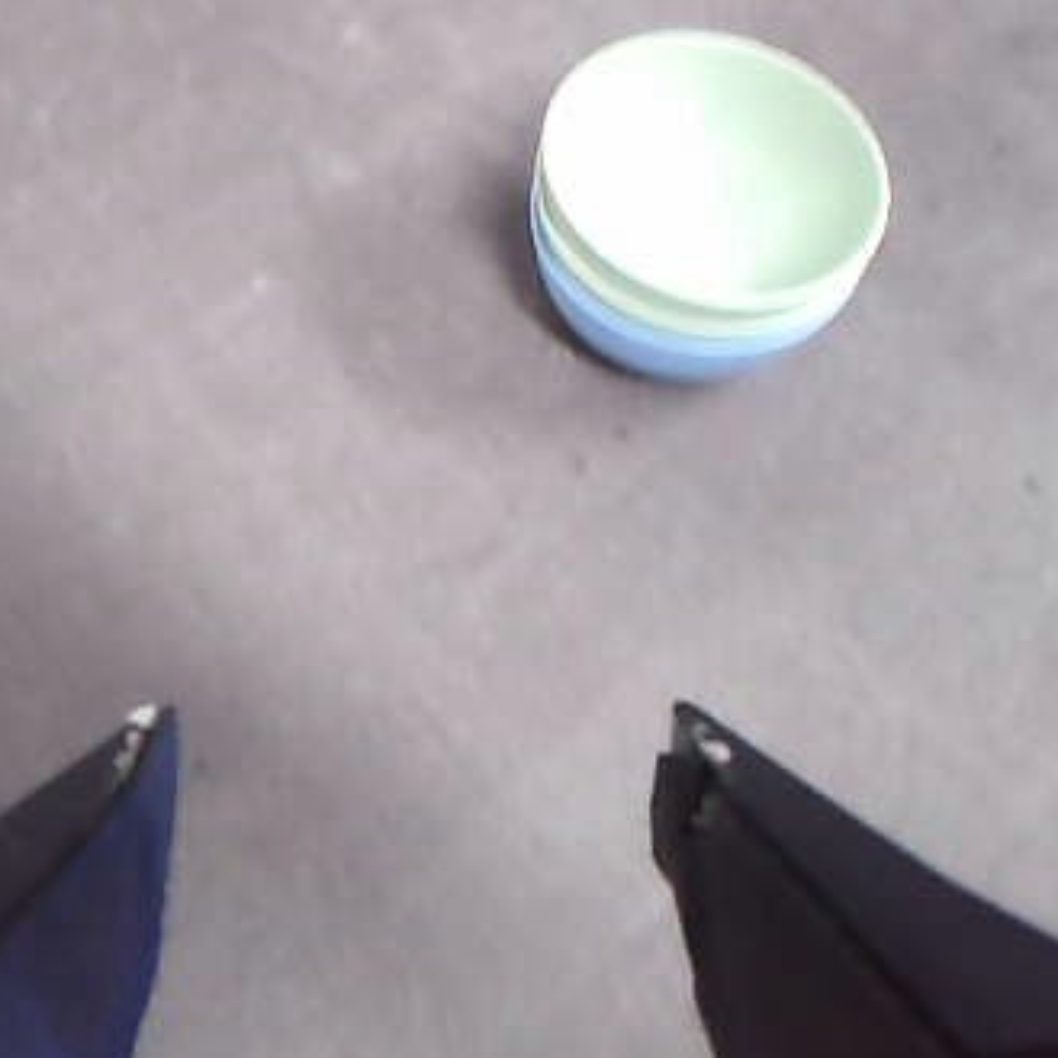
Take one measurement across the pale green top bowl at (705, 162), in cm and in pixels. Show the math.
True size ≈ 14.7 cm
Opposite edges: (551, 101), (875, 243)
Apparent size = √((875 - 551)² + (243 - 101)²) = 354 px
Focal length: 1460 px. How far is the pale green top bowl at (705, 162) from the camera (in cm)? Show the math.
Distance from the camera = focal length × true size / apparent size = 1460 × 14.7 / 354 = 60.6 cm
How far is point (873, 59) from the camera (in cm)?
72.4
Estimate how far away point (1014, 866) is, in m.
0.515
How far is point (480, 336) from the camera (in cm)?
62.5
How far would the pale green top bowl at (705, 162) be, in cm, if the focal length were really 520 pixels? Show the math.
Distance from the camera = focal length × true size / apparent size = 520 × 14.7 / 354 = 21.6 cm
